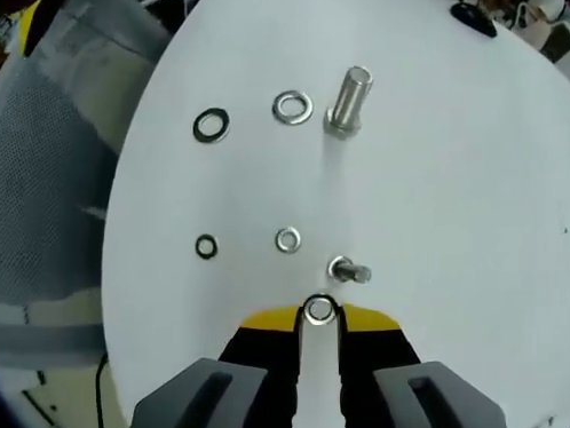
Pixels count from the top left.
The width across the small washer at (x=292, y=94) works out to 3 cm.
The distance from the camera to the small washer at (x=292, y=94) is 20 cm.
